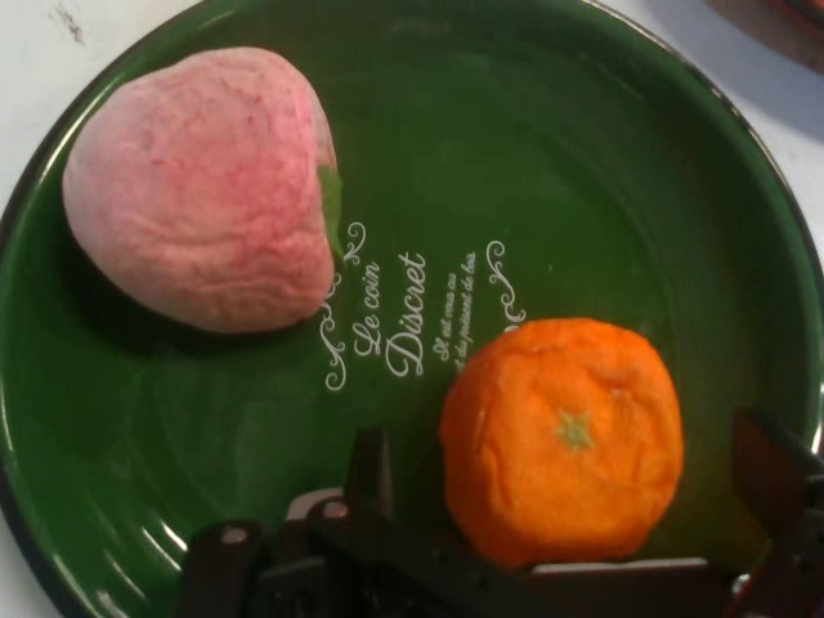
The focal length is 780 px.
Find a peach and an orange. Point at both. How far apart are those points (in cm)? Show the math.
Peach: pixel (200, 192), depth ≈ 18.2 cm
Orange: pixel (563, 439), depth ≈ 17.8 cm
Difference in the image plane ≈ 10.1 cm
Depth difference = 18.2 - 17.8 = 0.4 cm
Straight-line distance = √(difference in the image plane² + depth difference²) = √(10.1² + 0.4²) = 10.1 cm
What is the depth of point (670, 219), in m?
0.240
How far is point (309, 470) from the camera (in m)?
0.220
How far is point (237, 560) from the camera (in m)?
0.112
